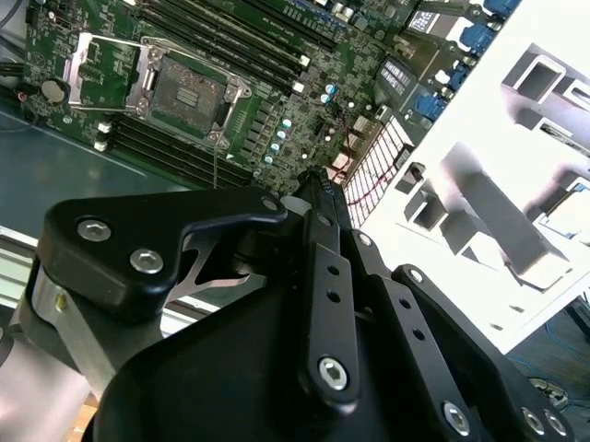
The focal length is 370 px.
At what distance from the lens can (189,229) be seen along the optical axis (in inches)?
3.55

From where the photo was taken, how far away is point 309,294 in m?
0.082

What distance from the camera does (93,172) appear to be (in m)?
0.336

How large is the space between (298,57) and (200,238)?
0.857ft

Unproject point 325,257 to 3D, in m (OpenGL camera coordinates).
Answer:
(0.009, -0.011, -0.099)

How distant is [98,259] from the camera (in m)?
0.070

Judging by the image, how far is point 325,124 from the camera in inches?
13.51

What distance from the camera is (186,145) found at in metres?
0.358

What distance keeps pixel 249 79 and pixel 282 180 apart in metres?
0.104

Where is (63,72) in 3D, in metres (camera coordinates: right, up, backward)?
(-0.210, 0.133, -0.328)

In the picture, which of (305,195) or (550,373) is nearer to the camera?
(305,195)

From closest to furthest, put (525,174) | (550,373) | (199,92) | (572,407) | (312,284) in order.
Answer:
(312,284), (199,92), (525,174), (550,373), (572,407)

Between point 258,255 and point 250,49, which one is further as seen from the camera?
point 250,49

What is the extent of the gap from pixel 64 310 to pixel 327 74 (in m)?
0.295

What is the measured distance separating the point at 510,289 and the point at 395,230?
18.5 centimetres

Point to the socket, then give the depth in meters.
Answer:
(190,92), 0.331 meters

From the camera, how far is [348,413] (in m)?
0.061

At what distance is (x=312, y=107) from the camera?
0.336 metres

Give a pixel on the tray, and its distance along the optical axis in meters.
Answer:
(478, 183), 0.376 meters
